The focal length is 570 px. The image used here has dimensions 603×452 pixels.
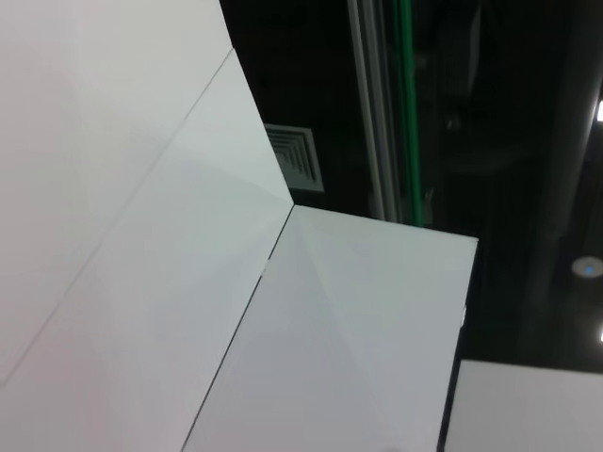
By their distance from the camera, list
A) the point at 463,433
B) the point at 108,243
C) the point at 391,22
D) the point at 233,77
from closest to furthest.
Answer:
the point at 108,243, the point at 233,77, the point at 463,433, the point at 391,22

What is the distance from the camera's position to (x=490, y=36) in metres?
2.312

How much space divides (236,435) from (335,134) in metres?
2.151

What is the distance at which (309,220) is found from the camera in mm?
1209

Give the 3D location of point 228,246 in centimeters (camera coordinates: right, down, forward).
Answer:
(-11.7, 2.9, 100.0)

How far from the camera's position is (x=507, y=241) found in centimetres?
327.7

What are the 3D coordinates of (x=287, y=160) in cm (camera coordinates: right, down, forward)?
(-4.2, -38.3, 317.4)

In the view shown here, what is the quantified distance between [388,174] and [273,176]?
173.3 cm

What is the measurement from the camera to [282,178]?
1.181m

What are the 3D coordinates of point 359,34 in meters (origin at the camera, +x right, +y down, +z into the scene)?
(0.264, -0.808, 2.382)

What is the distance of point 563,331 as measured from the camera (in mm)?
3785

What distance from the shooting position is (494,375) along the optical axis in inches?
62.84

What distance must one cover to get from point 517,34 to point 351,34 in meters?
0.650

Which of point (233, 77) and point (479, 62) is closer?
point (233, 77)

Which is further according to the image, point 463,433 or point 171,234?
point 463,433

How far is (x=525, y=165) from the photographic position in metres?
2.784

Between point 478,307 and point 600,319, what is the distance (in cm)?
72.1

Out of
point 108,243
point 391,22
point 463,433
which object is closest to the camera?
point 108,243

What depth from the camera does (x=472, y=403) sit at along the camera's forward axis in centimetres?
155.2

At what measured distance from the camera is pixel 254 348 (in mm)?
1027

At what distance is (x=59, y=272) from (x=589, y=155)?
2689mm

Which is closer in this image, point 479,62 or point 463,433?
point 463,433

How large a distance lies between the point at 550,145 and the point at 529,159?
131 mm
